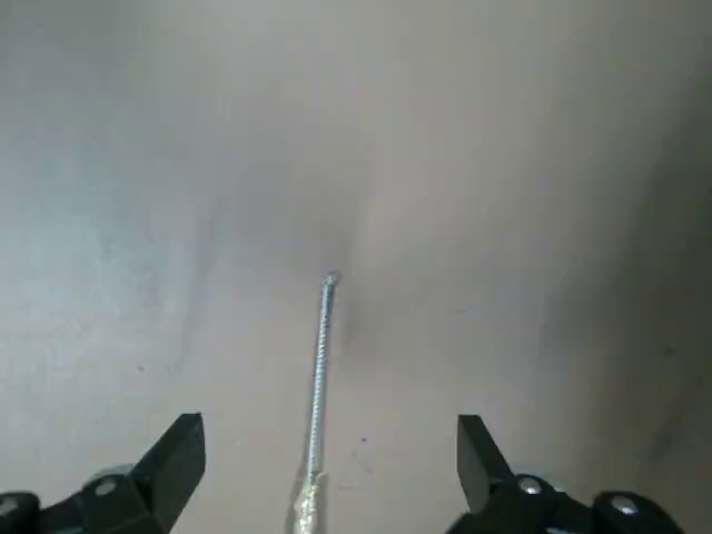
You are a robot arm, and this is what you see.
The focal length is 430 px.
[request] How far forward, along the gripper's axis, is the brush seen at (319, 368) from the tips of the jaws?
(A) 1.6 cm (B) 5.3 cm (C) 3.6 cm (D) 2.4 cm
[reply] B
